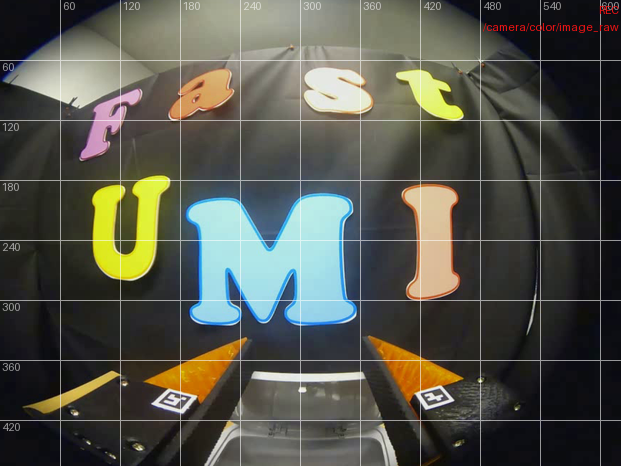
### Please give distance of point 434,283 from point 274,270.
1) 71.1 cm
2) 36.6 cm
2)

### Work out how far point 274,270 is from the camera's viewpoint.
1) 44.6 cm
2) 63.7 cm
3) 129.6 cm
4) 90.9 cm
1)

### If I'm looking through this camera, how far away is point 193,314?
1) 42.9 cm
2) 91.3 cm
1)

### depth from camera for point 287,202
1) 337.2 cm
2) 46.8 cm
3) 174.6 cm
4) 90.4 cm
2)

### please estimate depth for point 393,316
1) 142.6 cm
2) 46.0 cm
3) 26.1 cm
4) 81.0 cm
2)

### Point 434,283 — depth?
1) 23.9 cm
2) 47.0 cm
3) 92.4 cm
2)

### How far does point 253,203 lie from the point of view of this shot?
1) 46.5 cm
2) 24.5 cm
1)

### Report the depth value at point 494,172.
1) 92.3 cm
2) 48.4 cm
2)

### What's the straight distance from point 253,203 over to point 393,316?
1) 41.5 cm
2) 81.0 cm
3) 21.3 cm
1)

